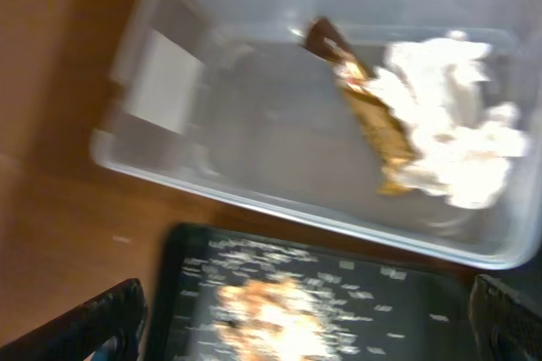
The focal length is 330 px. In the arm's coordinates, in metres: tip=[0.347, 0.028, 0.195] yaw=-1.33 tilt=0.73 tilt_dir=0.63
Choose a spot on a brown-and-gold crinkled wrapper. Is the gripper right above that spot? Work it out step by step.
Brown-and-gold crinkled wrapper: pixel (324, 43)
Spot straight below the gripper: (387, 265)
Gap right in the picture ~ -0.039 m
Gap up in the picture ~ 0.187 m
Picture right, in the arm's axes = (cos(yaw), sin(yaw)) = (cos(-1.33), sin(-1.33)) = (0.238, -0.971)
Picture up, in the arm's axes = (-sin(yaw), cos(yaw)) = (0.971, 0.238)
Move = gap right * picture right + gap up * picture up = -0.039 * (0.238, -0.971) + 0.187 * (0.971, 0.238) = (0.172, 0.082) m
Target = tip + move = (0.347, 0.028) + (0.172, 0.082) = (0.519, 0.110) m
Distance to move = sqrt(0.172**2 + 0.082**2) = 0.191 m
Lined up (within 0.02 m)? 0.191 >= 0.02, so no
